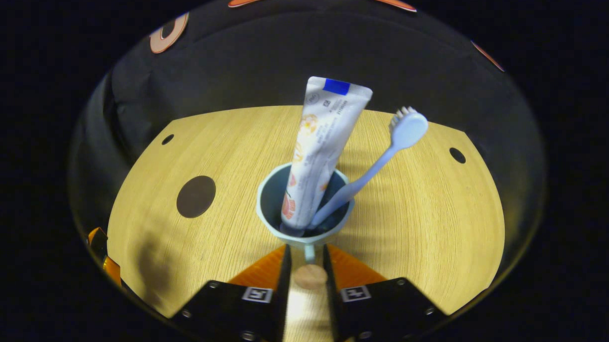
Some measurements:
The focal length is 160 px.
Is it the short round wooden peg handle located at (310, 276) or the light wooden desktop located at (432, 218) that's closer to the camera?
short round wooden peg handle

Give the 3D distance separating the light wooden desktop located at (432, 218) and the short round wooden peg handle located at (310, 276). Use centimeters. A rough figure will do. Number only.
24

Where along the depth axis is pixel (409, 164), counting from the camera? Use centimeters. A rough figure will do. Number only.
28

Check whether the distance from the camera to pixel (316, 280) exceeds 4 centimetres. (yes/no)
Yes

depth from camera for pixel (181, 227)
Use centimeters. A rough figure will do. Number only.
22

Does pixel (193, 261) appear deeper in the image than pixel (391, 283)? (yes/no)
Yes

Distance from pixel (265, 124) to pixel (391, 283)? Use centimeters. A rough figure will do. Number only.
42

Work out how far pixel (265, 124) is from the camera's viewpoint. Use centimeters. A rough figure will do. Number only.
39

